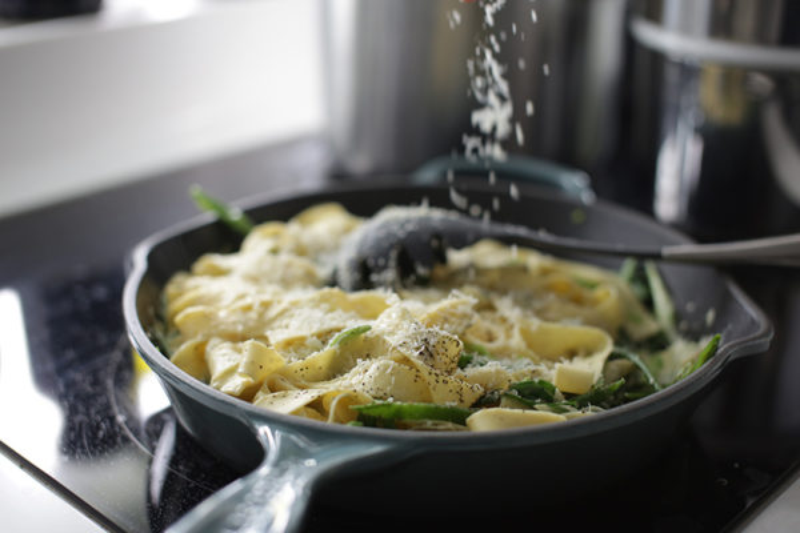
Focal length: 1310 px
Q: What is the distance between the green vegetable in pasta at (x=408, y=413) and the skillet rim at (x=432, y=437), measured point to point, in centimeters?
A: About 4.9 centimeters
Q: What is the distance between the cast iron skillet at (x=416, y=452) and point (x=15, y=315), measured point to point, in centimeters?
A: About 32.9 centimeters
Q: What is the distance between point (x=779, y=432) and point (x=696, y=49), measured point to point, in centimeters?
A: About 25.5 centimeters
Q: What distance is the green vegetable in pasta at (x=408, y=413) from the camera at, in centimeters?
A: About 53.8 centimeters
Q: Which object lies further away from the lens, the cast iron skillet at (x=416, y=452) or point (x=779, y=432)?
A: Point (x=779, y=432)
